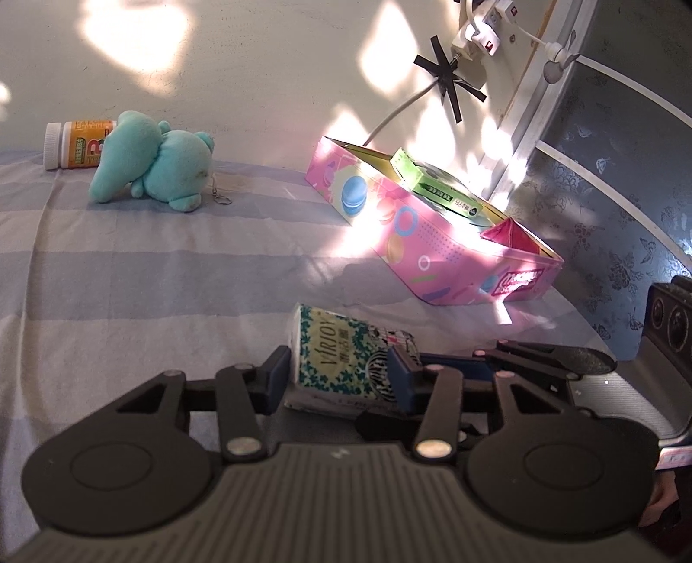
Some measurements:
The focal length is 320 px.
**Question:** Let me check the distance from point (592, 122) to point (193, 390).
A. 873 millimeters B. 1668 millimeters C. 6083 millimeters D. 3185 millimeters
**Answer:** A

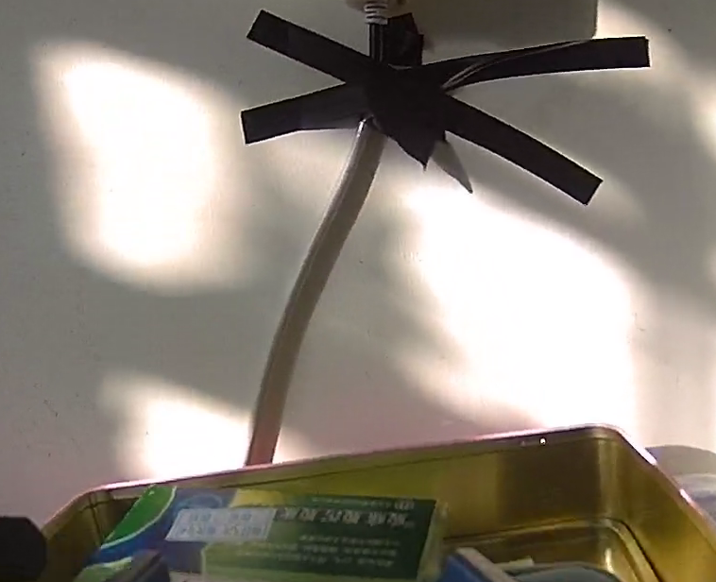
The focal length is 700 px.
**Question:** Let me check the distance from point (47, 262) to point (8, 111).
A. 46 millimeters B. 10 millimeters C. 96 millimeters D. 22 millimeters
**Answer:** C

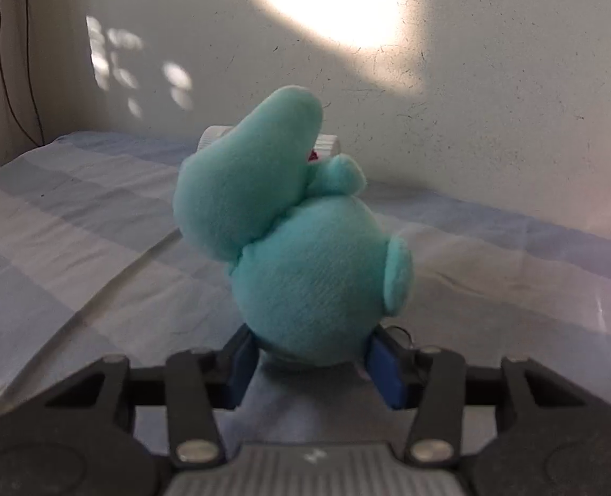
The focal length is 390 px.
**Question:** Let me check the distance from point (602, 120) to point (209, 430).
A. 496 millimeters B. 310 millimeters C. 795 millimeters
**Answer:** B

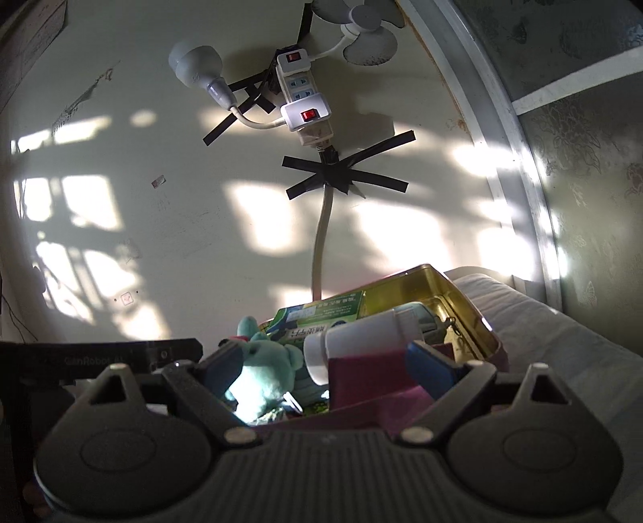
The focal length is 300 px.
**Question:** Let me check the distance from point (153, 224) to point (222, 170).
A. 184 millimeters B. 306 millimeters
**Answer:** A

